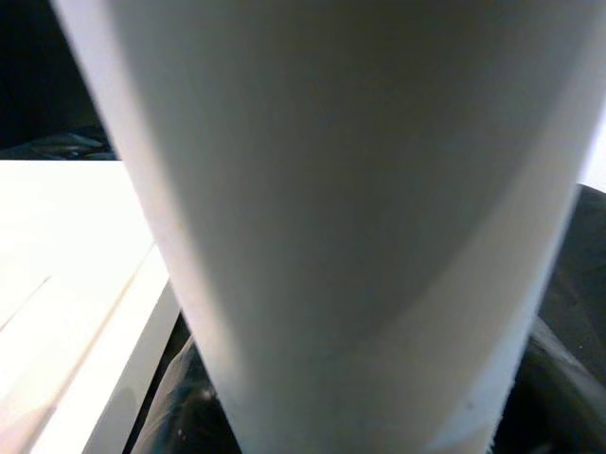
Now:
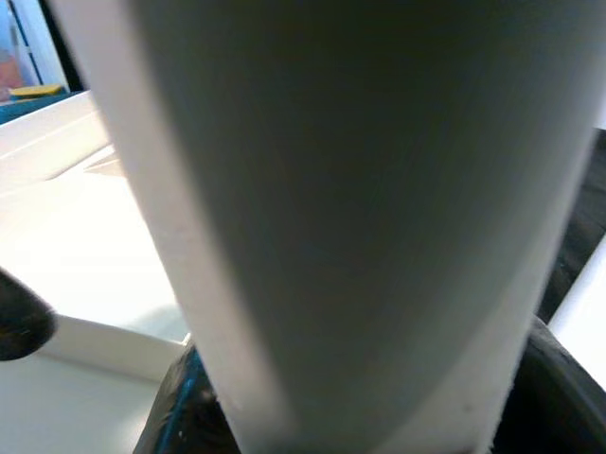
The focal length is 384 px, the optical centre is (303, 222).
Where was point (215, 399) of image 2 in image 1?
on the gripper
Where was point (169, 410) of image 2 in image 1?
on the gripper
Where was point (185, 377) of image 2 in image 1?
on the gripper
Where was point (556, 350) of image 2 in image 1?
on the gripper
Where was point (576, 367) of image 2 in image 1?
on the gripper
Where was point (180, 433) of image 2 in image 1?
on the gripper
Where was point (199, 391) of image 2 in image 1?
on the gripper
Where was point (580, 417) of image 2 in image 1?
on the gripper
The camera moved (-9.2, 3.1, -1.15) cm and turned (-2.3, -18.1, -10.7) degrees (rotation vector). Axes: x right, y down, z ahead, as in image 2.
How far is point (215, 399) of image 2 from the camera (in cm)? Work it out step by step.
Same point in image 1: it moves with the camera, so can't triangulate
Depth by eye ≈ 6.2 cm
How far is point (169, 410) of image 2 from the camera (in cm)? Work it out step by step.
Same point in image 1: it moves with the camera, so can't triangulate
Depth by eye ≈ 5.8 cm
